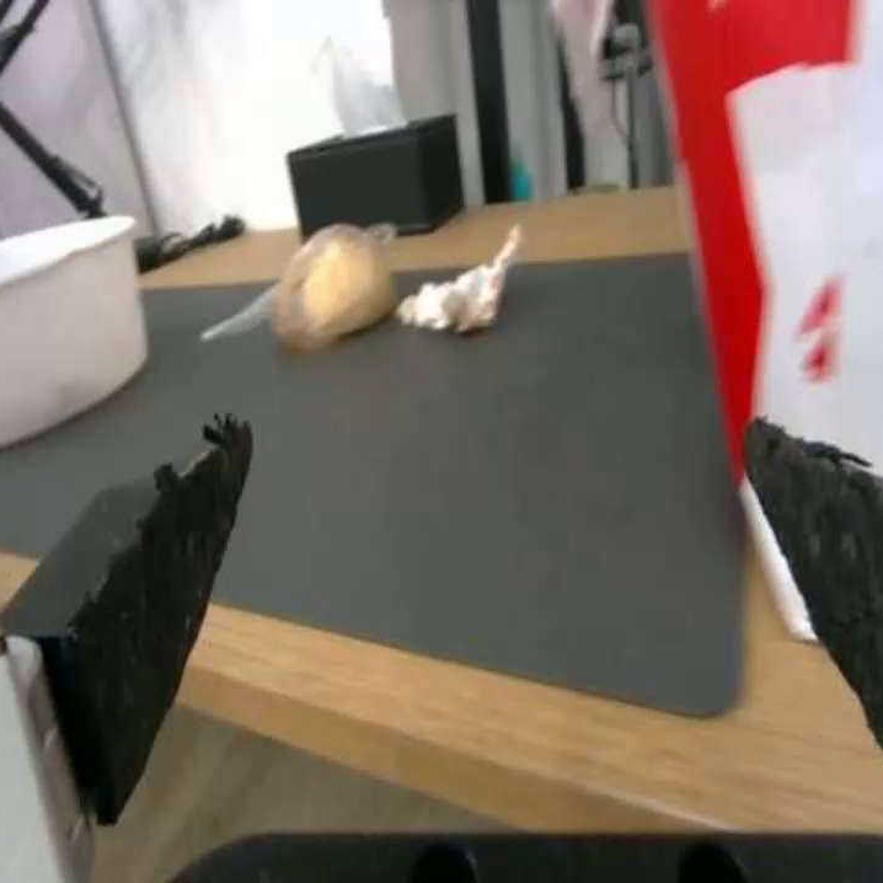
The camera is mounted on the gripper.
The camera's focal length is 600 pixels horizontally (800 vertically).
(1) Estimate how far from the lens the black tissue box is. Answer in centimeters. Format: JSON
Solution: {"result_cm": 74.9}
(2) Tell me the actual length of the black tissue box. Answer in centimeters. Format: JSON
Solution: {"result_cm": 22.4}
